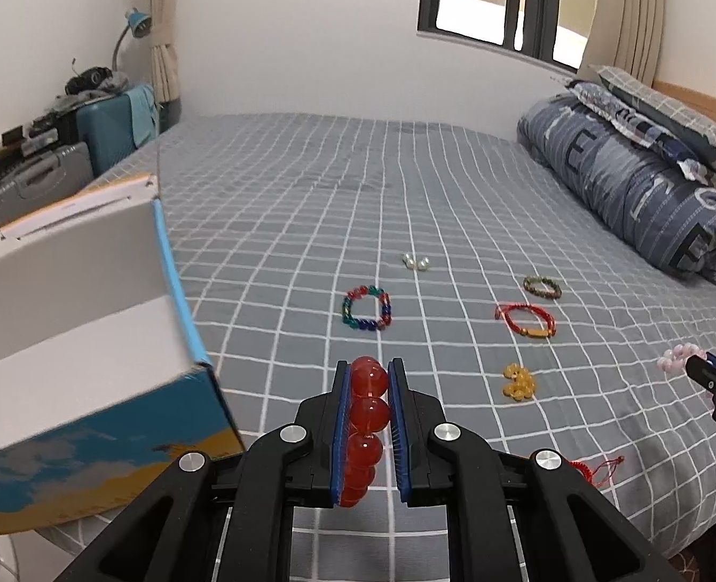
the spot at pixel [465, 440] depth from viewpoint (cm): 7
farther from camera (the spot at pixel [145, 111] vs the spot at pixel [471, 426]): spot at pixel [145, 111]
closer to viewer the spot at pixel [248, 224] vs the spot at pixel [277, 255]: spot at pixel [277, 255]
the spot at pixel [302, 154] depth (from camera) (cm): 88
depth of the spot at pixel [107, 337] (cm): 28
Euclidean distance the spot at pixel [248, 224] to the spot at pixel [465, 440] (cm): 51
